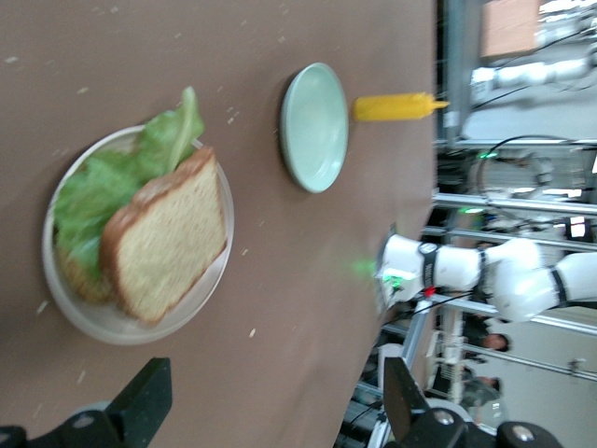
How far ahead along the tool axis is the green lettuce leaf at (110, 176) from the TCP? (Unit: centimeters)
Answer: About 12.7 cm.
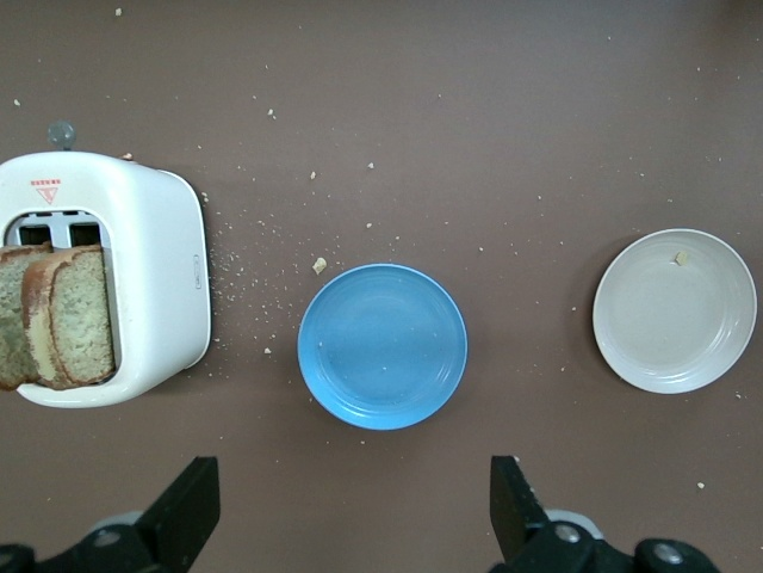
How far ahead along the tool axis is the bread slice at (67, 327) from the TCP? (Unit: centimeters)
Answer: About 18.1 cm.
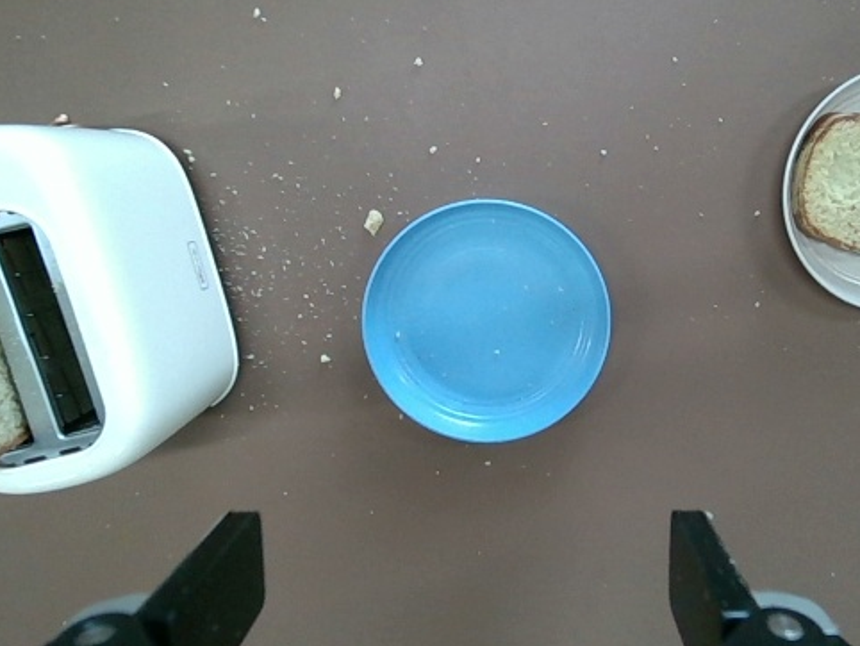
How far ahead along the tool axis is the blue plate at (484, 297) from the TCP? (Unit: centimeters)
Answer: About 40.2 cm.
